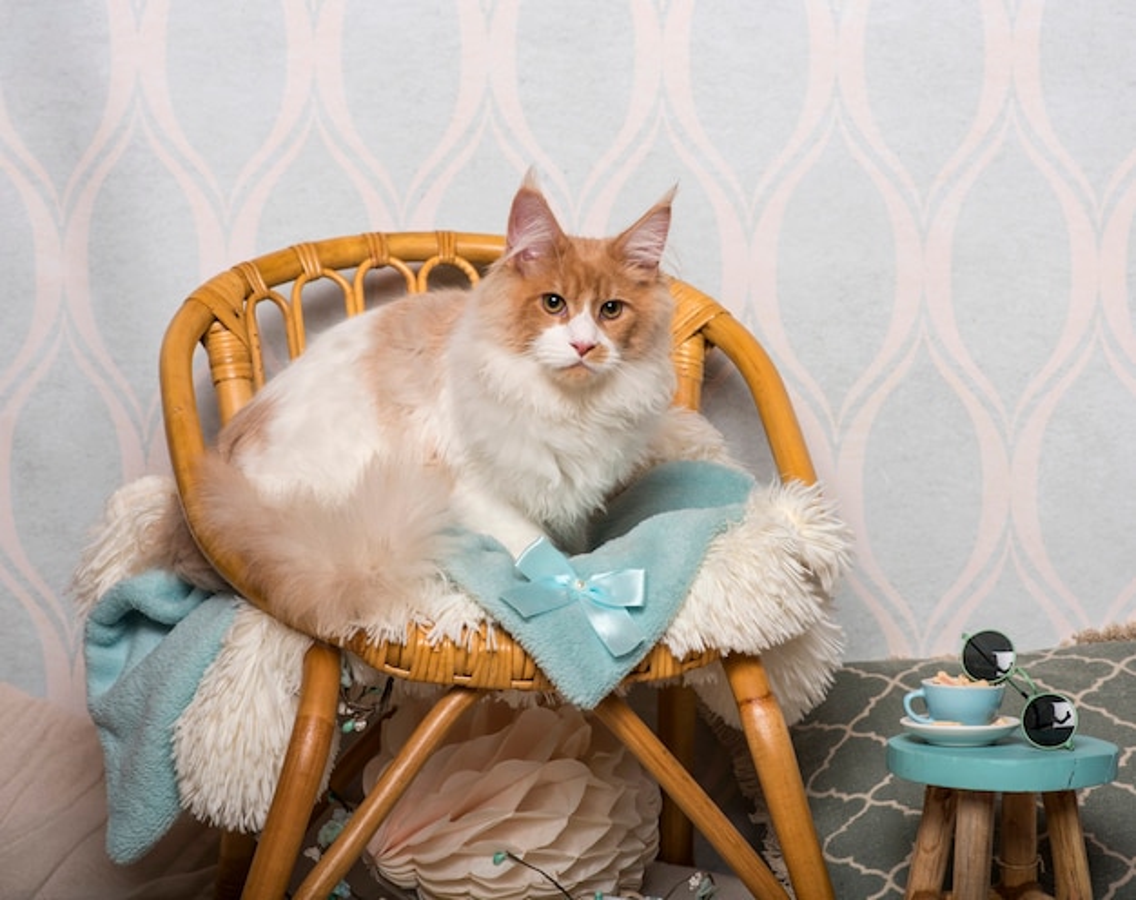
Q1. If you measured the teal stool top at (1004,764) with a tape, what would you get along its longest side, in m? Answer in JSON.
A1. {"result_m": 0.175}

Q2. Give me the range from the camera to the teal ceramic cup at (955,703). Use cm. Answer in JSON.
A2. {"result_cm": 136.3}

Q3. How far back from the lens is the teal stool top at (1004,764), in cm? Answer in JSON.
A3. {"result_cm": 129.2}

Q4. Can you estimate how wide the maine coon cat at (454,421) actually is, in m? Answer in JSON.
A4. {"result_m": 0.250}

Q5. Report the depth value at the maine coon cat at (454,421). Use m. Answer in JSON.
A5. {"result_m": 1.557}

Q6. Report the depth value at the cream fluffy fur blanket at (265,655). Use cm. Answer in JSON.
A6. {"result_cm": 142.7}

